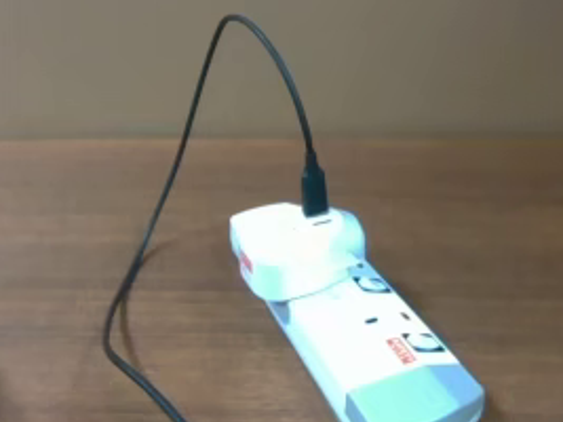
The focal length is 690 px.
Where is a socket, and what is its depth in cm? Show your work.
Pixel: (355, 336)
Opposite edges: (299, 359), (397, 294)
Size in pixels = √((397 − 299)² + (359 − 294)²) = 118 px
Actual size ≈ 6.6 cm
Depth = focal length × actual size ÷ size in pixels = 690 × 6.6 ÷ 118 = 38.6 cm
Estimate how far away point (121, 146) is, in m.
0.631
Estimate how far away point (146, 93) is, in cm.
63.7
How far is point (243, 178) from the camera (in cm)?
57.2
